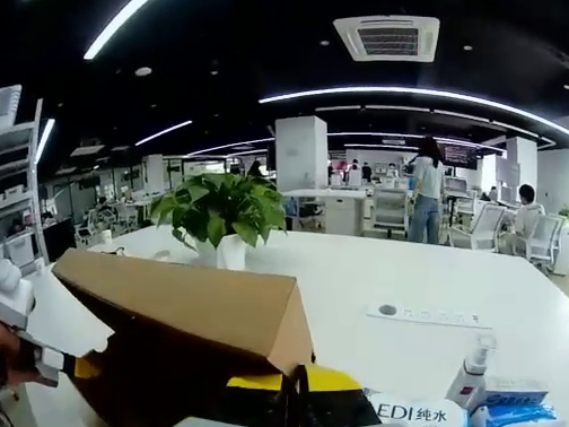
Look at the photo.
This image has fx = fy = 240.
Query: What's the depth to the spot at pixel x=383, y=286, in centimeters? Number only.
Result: 55.2
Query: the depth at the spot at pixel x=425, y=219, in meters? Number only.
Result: 2.556
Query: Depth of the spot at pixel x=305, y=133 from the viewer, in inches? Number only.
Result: 209.7
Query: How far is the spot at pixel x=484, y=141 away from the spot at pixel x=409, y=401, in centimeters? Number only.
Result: 720.2
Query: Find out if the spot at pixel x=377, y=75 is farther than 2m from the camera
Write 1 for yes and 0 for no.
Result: 1
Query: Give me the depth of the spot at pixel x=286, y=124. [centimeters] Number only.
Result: 544.0
